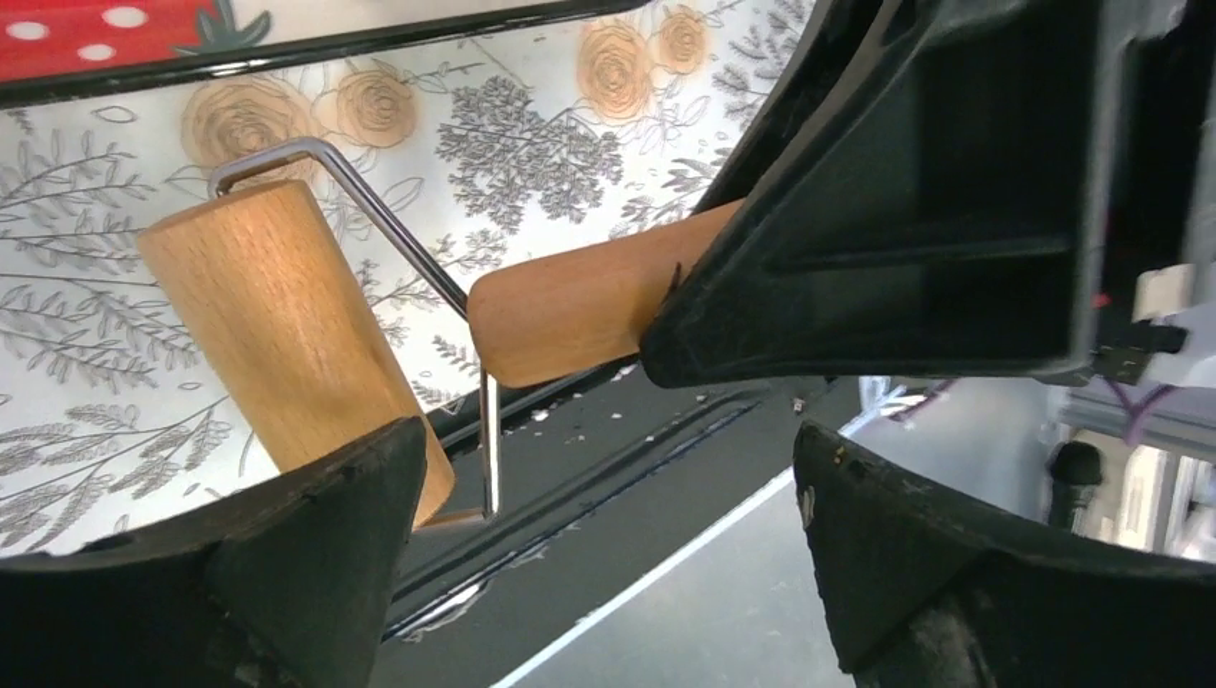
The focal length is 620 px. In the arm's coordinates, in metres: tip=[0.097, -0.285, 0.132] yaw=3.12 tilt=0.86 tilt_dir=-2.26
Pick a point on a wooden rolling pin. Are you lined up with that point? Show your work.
Wooden rolling pin: at (247, 264)
Going straight down, the gripper lands at: (426, 337)
Offset right in the picture ≈ -0.067 m
Offset up in the picture ≈ 0.040 m
Picture right, in the arm's axes = (cos(yaw), sin(yaw)) = (cos(3.12), sin(3.12)) = (-1.000, 0.022)
Picture up, in the arm's axes = (-sin(yaw), cos(yaw)) = (-0.022, -1.000)
Move = offset right × picture right + offset up × picture up = -0.067 × (-1.000, 0.022) + 0.040 × (-0.022, -1.000) = (0.066, -0.041) m
Target = tip + move = (0.097, -0.285) + (0.066, -0.041) = (0.163, -0.326) m
Distance to move = √(0.066² + (-0.041)²) = 0.078 m
Lined up (within 0.02 m)? 0.078 ≥ 0.02, so no
